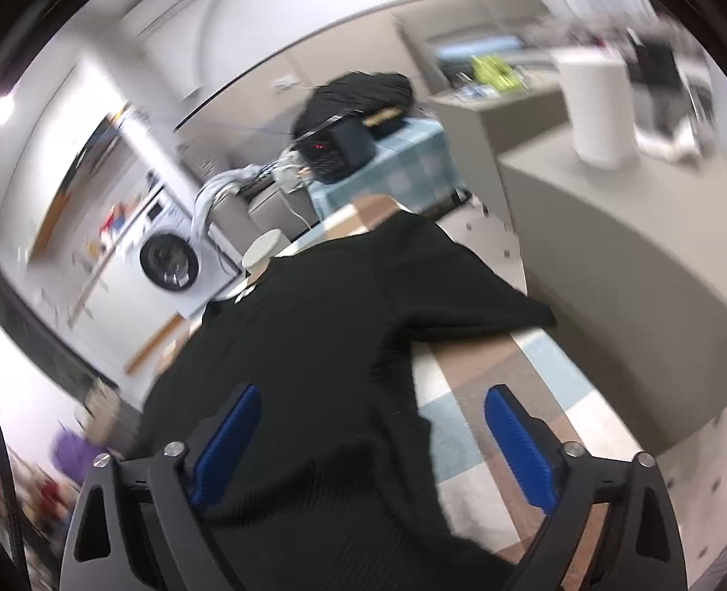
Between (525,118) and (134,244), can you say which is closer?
(525,118)

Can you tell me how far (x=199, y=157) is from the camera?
1.57m

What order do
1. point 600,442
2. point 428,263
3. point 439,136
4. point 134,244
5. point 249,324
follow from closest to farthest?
point 600,442 < point 428,263 < point 249,324 < point 439,136 < point 134,244

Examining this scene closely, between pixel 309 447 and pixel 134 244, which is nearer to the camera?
pixel 309 447

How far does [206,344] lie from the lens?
448mm

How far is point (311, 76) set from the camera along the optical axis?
1.83 meters

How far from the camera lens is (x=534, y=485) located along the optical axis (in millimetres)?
60

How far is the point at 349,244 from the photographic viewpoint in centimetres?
39.9

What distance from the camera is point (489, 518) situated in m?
0.12

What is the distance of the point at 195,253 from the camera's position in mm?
1690

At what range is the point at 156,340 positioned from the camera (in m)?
2.00

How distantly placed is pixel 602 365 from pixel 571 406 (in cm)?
23.7

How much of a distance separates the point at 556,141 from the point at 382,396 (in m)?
0.34

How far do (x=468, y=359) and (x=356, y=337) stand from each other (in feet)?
0.35

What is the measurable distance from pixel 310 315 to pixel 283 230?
4.816 ft

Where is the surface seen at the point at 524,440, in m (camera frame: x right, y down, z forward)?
(0.050, 0.045, 0.072)

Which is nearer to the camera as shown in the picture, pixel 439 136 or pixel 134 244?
pixel 439 136

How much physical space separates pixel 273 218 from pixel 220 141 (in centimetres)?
99.7

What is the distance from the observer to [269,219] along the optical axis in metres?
1.64

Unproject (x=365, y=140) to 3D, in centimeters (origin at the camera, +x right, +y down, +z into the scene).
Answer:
(0.5, -55.1, 92.9)

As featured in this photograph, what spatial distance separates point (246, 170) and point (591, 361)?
1905mm

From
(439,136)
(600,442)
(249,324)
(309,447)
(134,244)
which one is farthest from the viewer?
(134,244)

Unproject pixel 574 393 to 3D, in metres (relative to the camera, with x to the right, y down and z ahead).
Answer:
(0.133, 0.061, 0.140)
